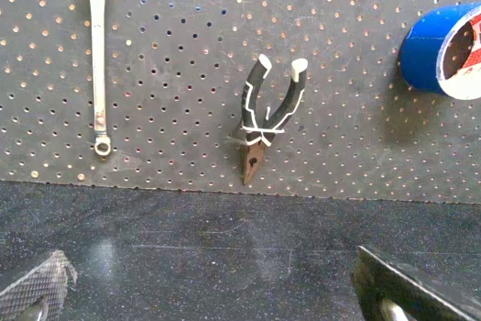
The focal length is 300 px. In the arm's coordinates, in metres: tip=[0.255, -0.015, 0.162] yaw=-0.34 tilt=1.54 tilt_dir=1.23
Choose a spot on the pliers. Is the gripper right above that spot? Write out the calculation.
Pliers: pixel (262, 132)
Where the gripper would land: below the image
Gap right in the image ≈ 0.056 m
Gap up in the image ≈ 0.226 m
Image right, in the arm's axes = (cos(yaw), sin(yaw)) = (cos(-0.34), sin(-0.34)) = (0.943, -0.333)
Image up, in the arm's axes = (-sin(yaw), cos(yaw)) = (0.333, 0.943)
Move = gap right · image right + gap up · image up = 0.056 · (0.943, -0.333) + 0.226 · (0.333, 0.943) = (0.128, 0.194) m
New position = tip + move = (0.255, -0.015) + (0.128, 0.194) = (0.383, 0.179) m
Distance to move = √(0.128² + 0.194²) = 0.232 m
Lined up (within 0.02 m)? 0.232 ≥ 0.02, so no
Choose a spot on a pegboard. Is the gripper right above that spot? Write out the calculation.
Pegboard: pixel (387, 141)
Where the gripper would land: below the image
Gap right in the image ≈ 0.224 m
Gap up in the image ≈ 0.282 m
Image right, in the arm's axes = (cos(yaw), sin(yaw)) = (cos(-0.34), sin(-0.34)) = (0.943, -0.333)
Image up, in the arm's axes = (-sin(yaw), cos(yaw)) = (0.333, 0.943)
Move = gap right · image right + gap up · image up = 0.224 · (0.943, -0.333) + 0.282 · (0.333, 0.943) = (0.305, 0.191) m
New position = tip + move = (0.255, -0.015) + (0.305, 0.191) = (0.560, 0.176) m
Distance to move = √(0.305² + 0.191²) = 0.360 m
Lined up (within 0.02 m)? 0.360 ≥ 0.02, so no
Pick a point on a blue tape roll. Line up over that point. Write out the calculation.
Blue tape roll: pixel (431, 33)
Where the gripper would land: below the image
Gap right in the image ≈ 0.195 m
Gap up in the image ≈ 0.252 m
Image right, in the arm's axes = (cos(yaw), sin(yaw)) = (cos(-0.34), sin(-0.34)) = (0.943, -0.333)
Image up, in the arm's axes = (-sin(yaw), cos(yaw)) = (0.333, 0.943)
Move = gap right · image right + gap up · image up = 0.195 · (0.943, -0.333) + 0.252 · (0.333, 0.943) = (0.268, 0.173) m
New position = tip + move = (0.255, -0.015) + (0.268, 0.173) = (0.523, 0.158) m
Distance to move = √(0.268² + 0.173²) = 0.319 m
Lined up before moving (within 0.02 m)? 0.319 ≥ 0.02, so no
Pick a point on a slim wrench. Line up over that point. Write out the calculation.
Slim wrench: pixel (100, 27)
Where the gripper would land: below the image
Gap right in the image ≈ -0.118 m
Gap up in the image ≈ 0.225 m
Image right, in the arm's axes = (cos(yaw), sin(yaw)) = (cos(-0.34), sin(-0.34)) = (0.943, -0.333)
Image up, in the arm's axes = (-sin(yaw), cos(yaw)) = (0.333, 0.943)
Move = gap right · image right + gap up · image up = -0.118 · (0.943, -0.333) + 0.225 · (0.333, 0.943) = (-0.036, 0.251) m
New position = tip + move = (0.255, -0.015) + (-0.036, 0.251) = (0.219, 0.236) m
Distance to move = √((-0.036)² + 0.251²) = 0.254 m
Lined up before moving (within 0.02 m)? 0.254 ≥ 0.02, so no
